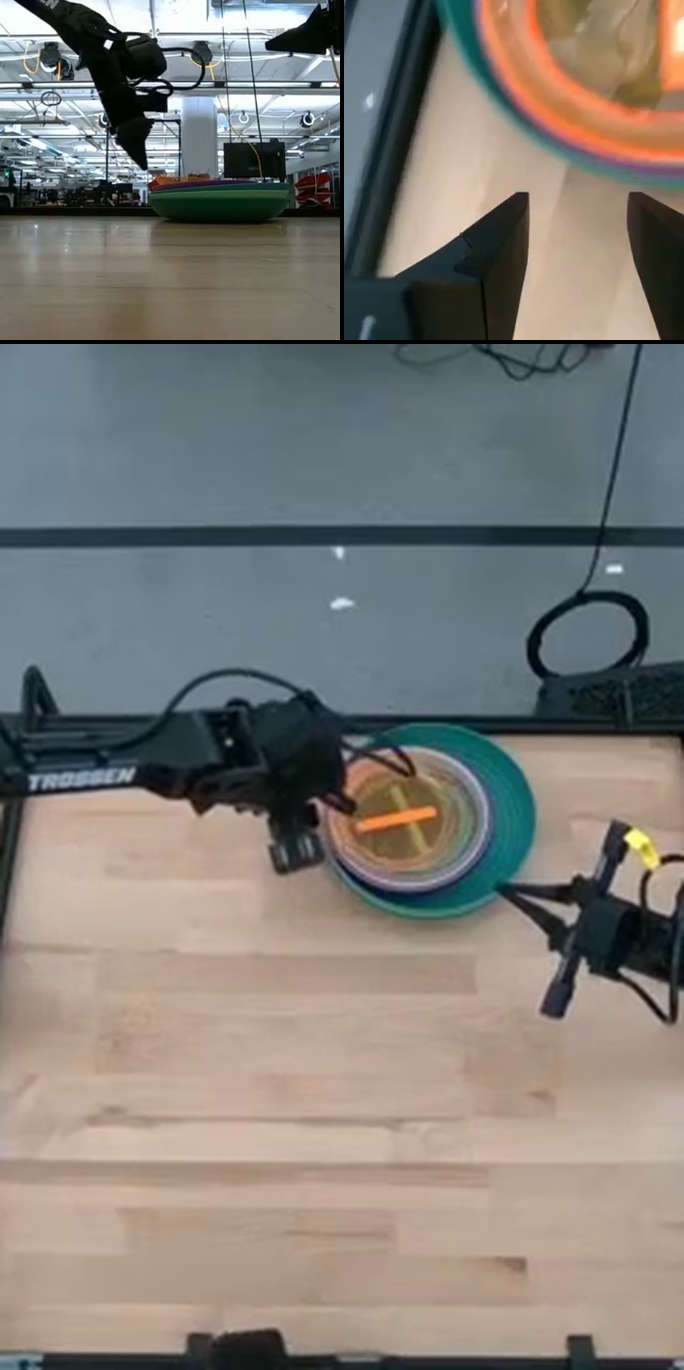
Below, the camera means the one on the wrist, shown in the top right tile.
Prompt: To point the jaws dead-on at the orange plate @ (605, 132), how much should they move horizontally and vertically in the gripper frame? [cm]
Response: Right by 1.4 centimetres, then up by 1.2 centimetres.

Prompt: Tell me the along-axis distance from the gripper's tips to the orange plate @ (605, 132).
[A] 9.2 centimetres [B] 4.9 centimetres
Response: B

